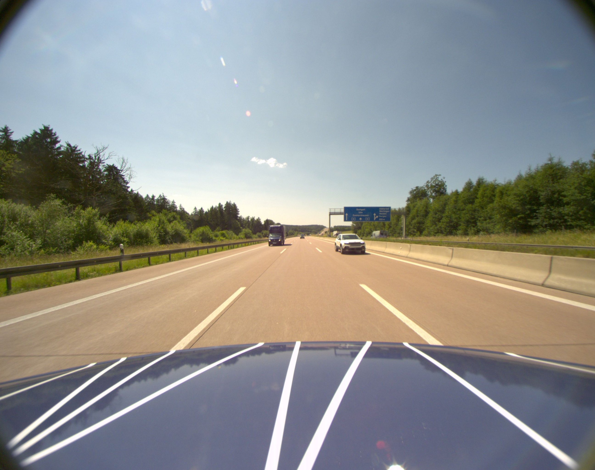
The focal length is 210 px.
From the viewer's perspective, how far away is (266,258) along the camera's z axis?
14968mm

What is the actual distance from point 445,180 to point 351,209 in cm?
4035

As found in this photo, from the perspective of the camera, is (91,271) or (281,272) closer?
(281,272)

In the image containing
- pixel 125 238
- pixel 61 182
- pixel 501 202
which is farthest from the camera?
pixel 61 182

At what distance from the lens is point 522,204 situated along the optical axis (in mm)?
33163

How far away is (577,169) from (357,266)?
42.8m

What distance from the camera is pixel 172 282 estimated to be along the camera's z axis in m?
7.85

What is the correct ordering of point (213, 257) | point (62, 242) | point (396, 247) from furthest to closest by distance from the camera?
point (62, 242) > point (213, 257) > point (396, 247)

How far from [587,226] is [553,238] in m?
4.70

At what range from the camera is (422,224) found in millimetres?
65541

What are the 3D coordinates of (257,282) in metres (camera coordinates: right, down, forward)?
(-1.48, 1.62, 7.54)

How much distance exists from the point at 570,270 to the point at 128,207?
206 feet

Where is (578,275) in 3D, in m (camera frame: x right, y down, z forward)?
(6.58, 0.90, 4.92)

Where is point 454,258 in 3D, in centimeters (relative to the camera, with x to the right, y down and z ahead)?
(661, 87, 886)

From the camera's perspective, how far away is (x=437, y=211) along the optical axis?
186 ft

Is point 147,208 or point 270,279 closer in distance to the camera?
point 270,279

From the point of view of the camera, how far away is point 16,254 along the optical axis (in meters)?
16.8

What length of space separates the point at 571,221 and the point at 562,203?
3.51 m

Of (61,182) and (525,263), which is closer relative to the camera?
(525,263)

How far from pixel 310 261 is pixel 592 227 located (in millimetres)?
36224

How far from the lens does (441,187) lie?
72964 millimetres

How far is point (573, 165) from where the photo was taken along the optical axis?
30015mm

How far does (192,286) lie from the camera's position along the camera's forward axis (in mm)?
7231
